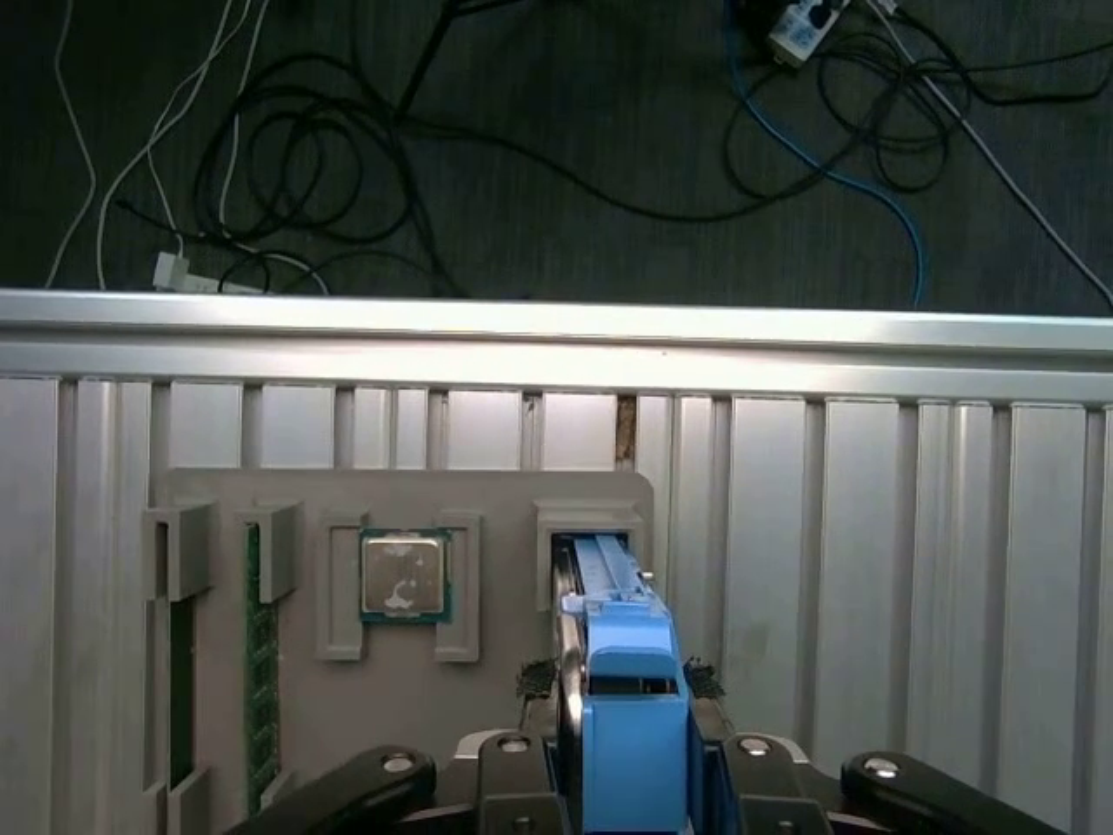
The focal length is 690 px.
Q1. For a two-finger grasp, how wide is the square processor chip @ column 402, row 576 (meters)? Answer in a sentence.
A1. The width of the square processor chip @ column 402, row 576 is 0.035 meters.

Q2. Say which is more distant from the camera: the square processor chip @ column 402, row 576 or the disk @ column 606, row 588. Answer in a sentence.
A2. Given the square processor chip @ column 402, row 576 and the disk @ column 606, row 588, the farther one from the lens is the square processor chip.

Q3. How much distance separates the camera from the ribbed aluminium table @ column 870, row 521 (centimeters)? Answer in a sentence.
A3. The depth of the ribbed aluminium table @ column 870, row 521 is 29.0 centimeters.

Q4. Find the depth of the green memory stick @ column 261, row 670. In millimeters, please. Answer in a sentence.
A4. The depth of the green memory stick @ column 261, row 670 is 267 millimeters.

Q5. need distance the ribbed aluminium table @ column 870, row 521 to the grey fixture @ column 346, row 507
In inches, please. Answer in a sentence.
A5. The grey fixture @ column 346, row 507 lies at a distance from the ribbed aluminium table @ column 870, row 521 of about 8.6 inches.

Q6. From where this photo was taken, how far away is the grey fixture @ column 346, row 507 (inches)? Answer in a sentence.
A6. The distance between the lens and the grey fixture @ column 346, row 507 is 11.0 inches.

